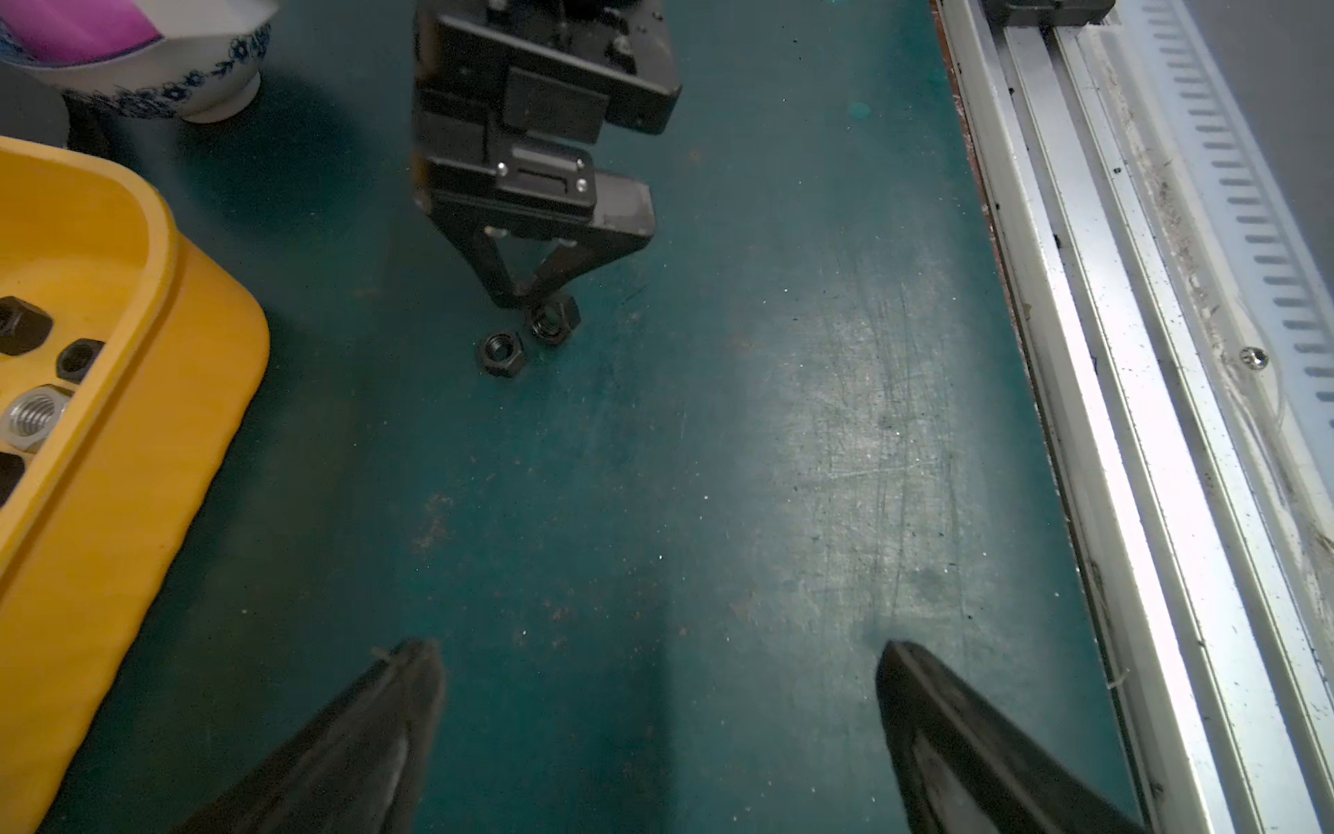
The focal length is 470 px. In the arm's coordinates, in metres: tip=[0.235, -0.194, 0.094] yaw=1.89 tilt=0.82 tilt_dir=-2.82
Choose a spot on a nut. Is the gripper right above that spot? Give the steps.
Nut: pixel (502, 357)
Where the gripper would land: (661, 633)
Gap right in the picture: about -0.070 m
Gap up in the picture: about 0.105 m
Picture right, in the arm's axes = (cos(yaw), sin(yaw)) = (cos(1.89), sin(1.89)) = (-0.314, 0.949)
Picture up, in the arm's axes = (-sin(yaw), cos(yaw)) = (-0.949, -0.314)
Move = gap right * picture right + gap up * picture up = -0.070 * (-0.314, 0.949) + 0.105 * (-0.949, -0.314) = (-0.078, -0.099) m
Goal = tip + move = (0.235, -0.194) + (-0.078, -0.099) = (0.157, -0.293) m
Distance to move = sqrt((-0.078)^2 + (-0.099)^2) = 0.126 m
Lined up (within 0.02 m)? 0.126 >= 0.02, so no
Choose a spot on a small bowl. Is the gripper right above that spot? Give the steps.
Small bowl: pixel (192, 79)
Where the gripper would land: (661, 633)
Gap right in the picture: about -0.213 m
Gap up in the picture: about 0.219 m
Picture right, in the arm's axes = (cos(yaw), sin(yaw)) = (cos(1.89), sin(1.89)) = (-0.314, 0.949)
Picture up, in the arm's axes = (-sin(yaw), cos(yaw)) = (-0.949, -0.314)
Move = gap right * picture right + gap up * picture up = -0.213 * (-0.314, 0.949) + 0.219 * (-0.949, -0.314) = (-0.141, -0.271) m
Goal = tip + move = (0.235, -0.194) + (-0.141, -0.271) = (0.094, -0.465) m
Distance to move = sqrt((-0.141)^2 + (-0.271)^2) = 0.305 m
Lined up (within 0.02 m)? 0.305 >= 0.02, so no
